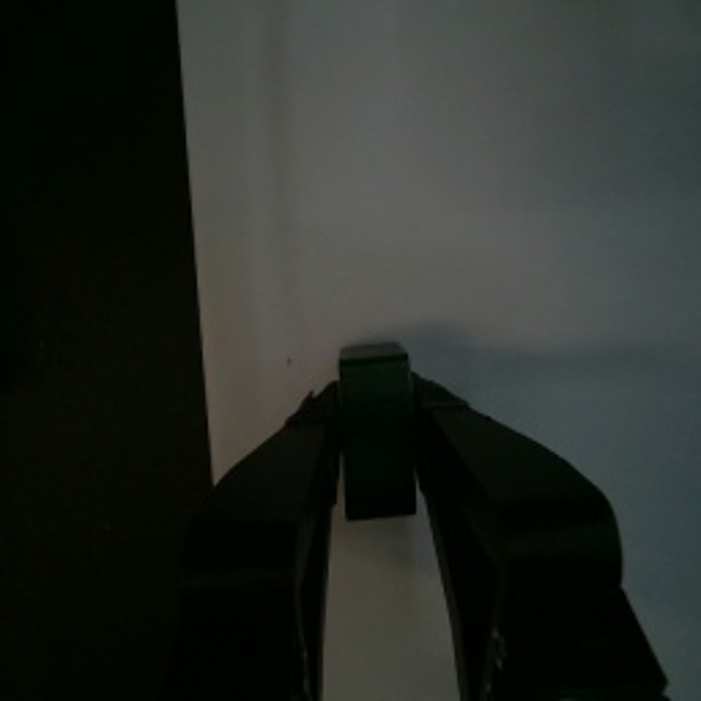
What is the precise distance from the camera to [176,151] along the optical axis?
0.159 meters

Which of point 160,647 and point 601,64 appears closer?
point 601,64

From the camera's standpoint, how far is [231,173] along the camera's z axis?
0.522 ft

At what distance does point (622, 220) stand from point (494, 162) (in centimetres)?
4.9

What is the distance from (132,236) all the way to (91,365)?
0.042 meters

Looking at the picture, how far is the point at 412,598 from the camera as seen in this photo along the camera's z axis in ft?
0.539

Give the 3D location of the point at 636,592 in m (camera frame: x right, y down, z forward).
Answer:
(0.107, 0.068, 0.160)

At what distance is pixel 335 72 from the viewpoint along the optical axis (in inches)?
6.08

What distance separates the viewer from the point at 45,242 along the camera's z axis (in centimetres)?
16.5

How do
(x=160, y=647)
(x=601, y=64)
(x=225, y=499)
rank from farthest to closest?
(x=160, y=647), (x=601, y=64), (x=225, y=499)

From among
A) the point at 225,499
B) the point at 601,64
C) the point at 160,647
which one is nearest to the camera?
the point at 225,499

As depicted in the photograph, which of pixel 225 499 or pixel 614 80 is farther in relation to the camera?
pixel 614 80

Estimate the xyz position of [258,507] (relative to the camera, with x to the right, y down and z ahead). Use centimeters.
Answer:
(-1.7, 2.1, 7.8)

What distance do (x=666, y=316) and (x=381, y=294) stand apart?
10.3cm

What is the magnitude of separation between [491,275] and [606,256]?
0.136ft

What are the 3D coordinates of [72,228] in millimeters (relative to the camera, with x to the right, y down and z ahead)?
(-109, -36, 164)

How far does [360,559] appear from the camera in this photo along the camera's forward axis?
16.4 cm

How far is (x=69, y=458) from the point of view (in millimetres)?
171

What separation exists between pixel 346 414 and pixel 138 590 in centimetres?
11.4

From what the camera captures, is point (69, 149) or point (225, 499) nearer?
point (225, 499)

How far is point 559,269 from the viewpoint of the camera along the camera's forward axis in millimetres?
154

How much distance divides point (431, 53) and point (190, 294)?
0.362ft

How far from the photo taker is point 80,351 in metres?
0.167
